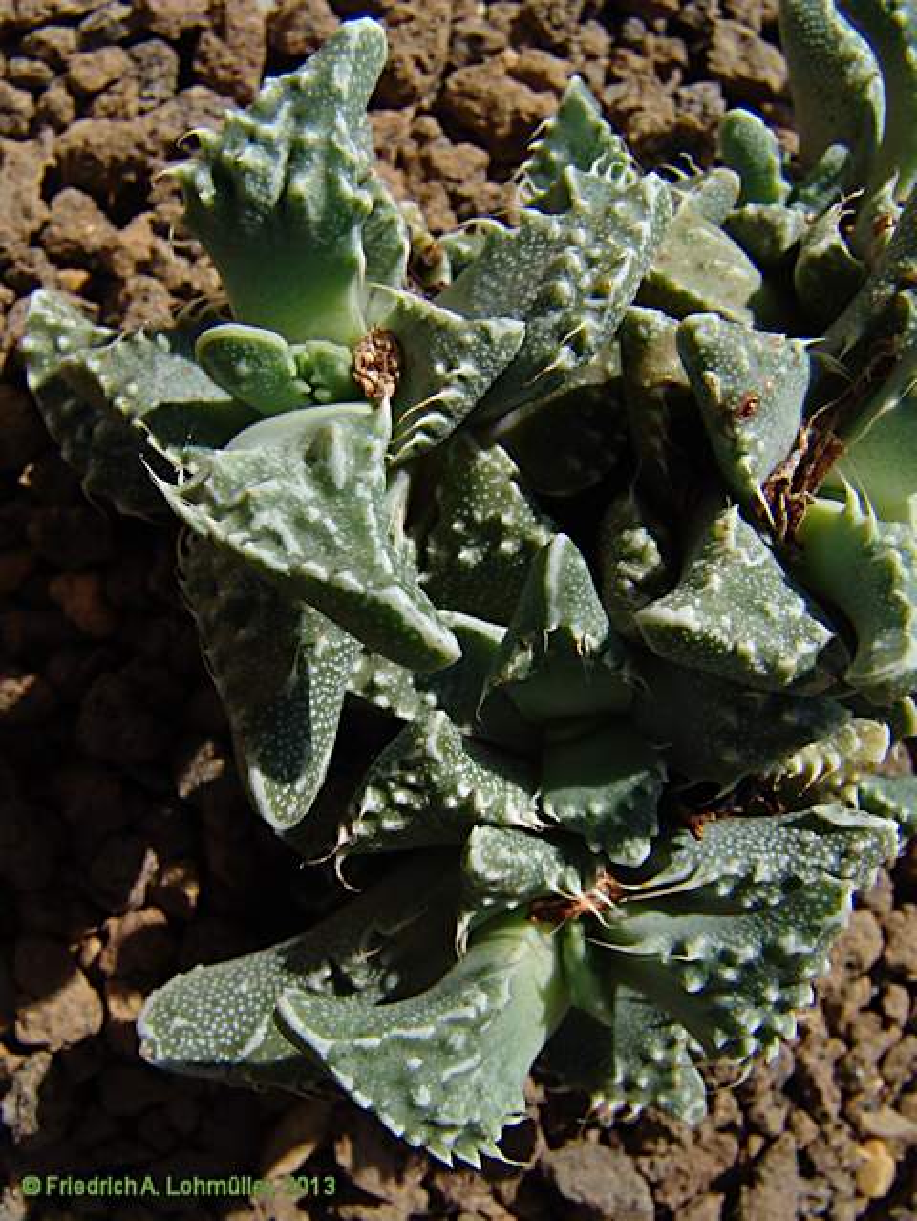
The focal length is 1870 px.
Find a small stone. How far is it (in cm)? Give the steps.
Location: (52, 996)
Opposite edges: (31, 937), (71, 1046)
Span in pixels = sqrt((71 - 31)**2 + (1046 - 937)**2) = 116 px
True span ~ 1.2 cm
Depth = focal length * true span / span in pixels = 1870 * 1.2 / 116 = 19.3 cm
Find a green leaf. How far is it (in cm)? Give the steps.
Location: (293, 192)
Opposite edges: (270, 329), (346, 23)
Span in pixels = sqrt((346 - 270)**2 + (329 - 23)**2) = 315 px
True span ~ 2.6 cm
Depth = focal length * true span / span in pixels = 1870 * 2.6 / 315 = 15.4 cm
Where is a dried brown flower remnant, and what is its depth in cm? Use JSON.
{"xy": [377, 364], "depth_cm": 16.4}
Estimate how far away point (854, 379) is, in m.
0.163
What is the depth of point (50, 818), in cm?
19.2
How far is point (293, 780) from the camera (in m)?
0.155
